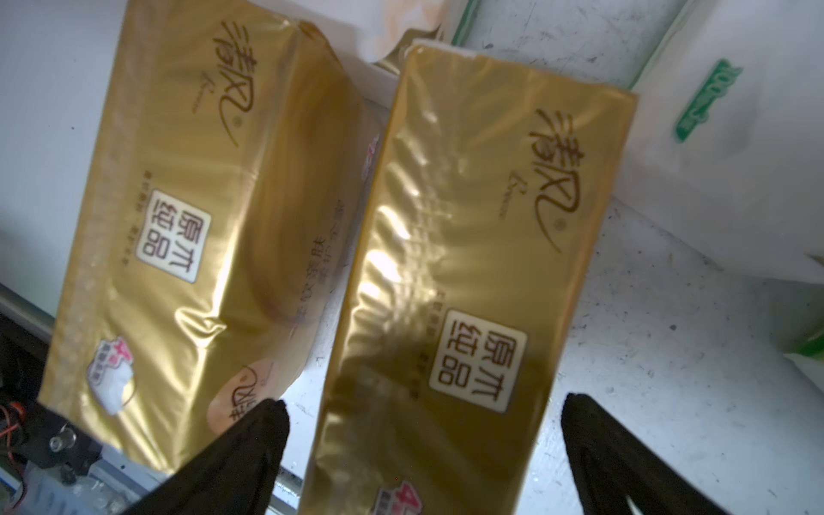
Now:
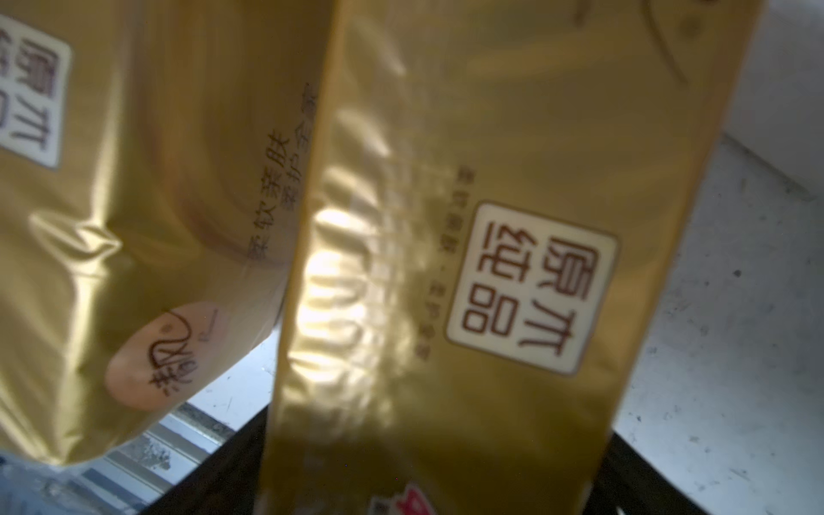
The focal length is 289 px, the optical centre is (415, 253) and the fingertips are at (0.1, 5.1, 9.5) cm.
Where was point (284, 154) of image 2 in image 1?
[322, 249]
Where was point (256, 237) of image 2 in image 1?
[300, 307]
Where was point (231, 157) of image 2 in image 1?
[292, 260]
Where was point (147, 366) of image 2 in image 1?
[230, 405]
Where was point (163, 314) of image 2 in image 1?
[243, 369]
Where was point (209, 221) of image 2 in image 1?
[274, 304]
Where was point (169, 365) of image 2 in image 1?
[242, 403]
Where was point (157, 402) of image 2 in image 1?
[230, 429]
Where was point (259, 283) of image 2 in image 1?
[299, 339]
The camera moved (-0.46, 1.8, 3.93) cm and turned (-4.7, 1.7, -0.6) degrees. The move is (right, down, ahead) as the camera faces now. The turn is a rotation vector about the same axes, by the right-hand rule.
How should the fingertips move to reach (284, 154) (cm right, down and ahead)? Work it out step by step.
Match in image 1: (322, 249)
Lens distortion: small, but non-square pixels can throw off triangulation
Estimated depth ≈ 9.9 cm
Right of the camera ≈ -4.5 cm
Down from the camera ≈ -3.2 cm
From the fingertips = (right, down, depth) - fingertips = (-4.5, -3.2, 9.9) - (0.1, 5.1, 9.5) = (-4.6, -8.3, 0.4) cm
Between the fingers? no
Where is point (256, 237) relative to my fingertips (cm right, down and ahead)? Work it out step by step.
Match in image 1: (300, 307)
Lens distortion: small, but non-square pixels can throw off triangulation
Estimated depth ≈ 10.0 cm
Right of the camera = (x - centre x) · depth / focal length = (256 - 415) · 10.0 / 289 = -5.5 cm
Down from the camera = (y - centre y) · depth / focal length = (237 - 253) · 10.0 / 289 = -0.6 cm
From the fingertips = (right, down, depth) - fingertips = (-5.5, -0.6, 10.0) - (0.1, 5.1, 9.5) = (-5.6, -5.7, 0.5) cm
Between the fingers? no
